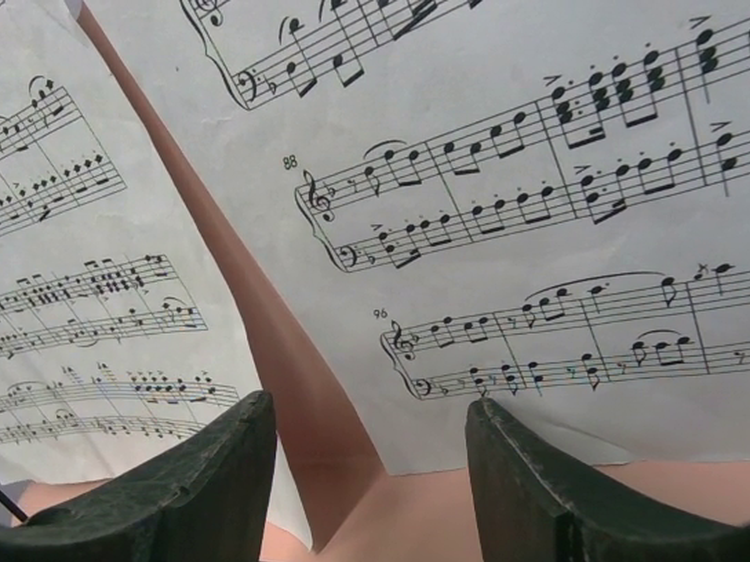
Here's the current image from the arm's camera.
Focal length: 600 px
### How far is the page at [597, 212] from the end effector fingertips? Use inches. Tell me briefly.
About 2.9 inches from the page at [597, 212].

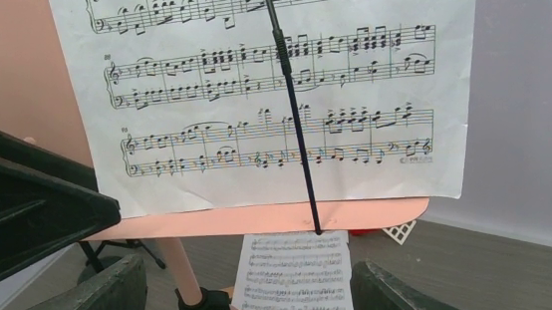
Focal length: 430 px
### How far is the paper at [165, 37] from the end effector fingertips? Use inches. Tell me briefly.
About 5.5 inches from the paper at [165, 37].

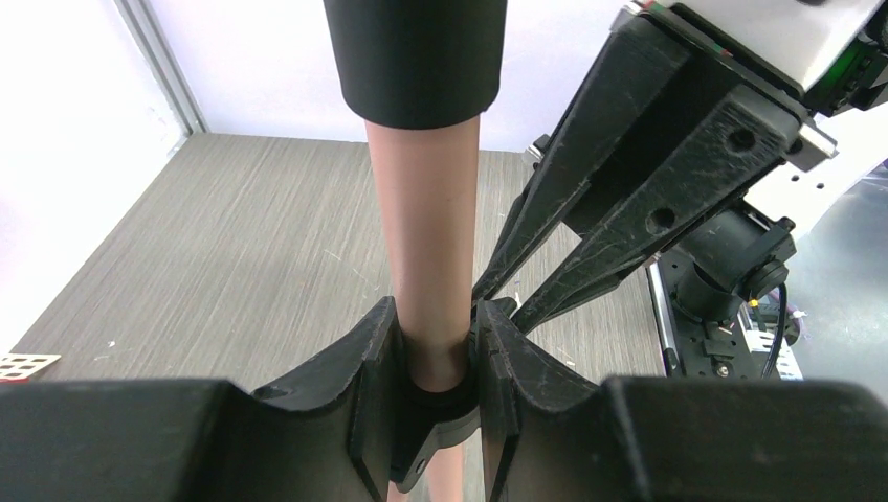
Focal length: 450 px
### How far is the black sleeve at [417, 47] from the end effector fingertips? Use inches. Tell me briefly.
About 3.8 inches from the black sleeve at [417, 47].

